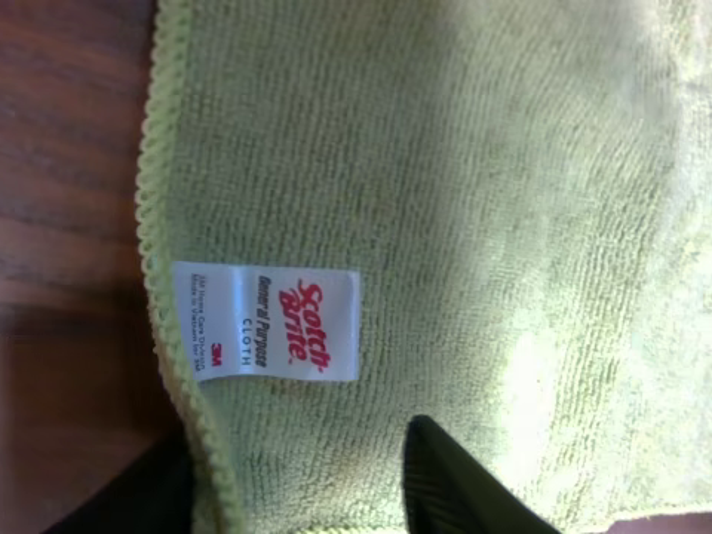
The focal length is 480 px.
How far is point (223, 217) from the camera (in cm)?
8.9
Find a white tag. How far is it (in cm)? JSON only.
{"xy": [267, 318], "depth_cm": 9.3}
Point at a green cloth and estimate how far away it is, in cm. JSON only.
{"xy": [502, 153], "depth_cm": 11.0}
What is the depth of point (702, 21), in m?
0.129
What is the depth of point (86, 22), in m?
0.078
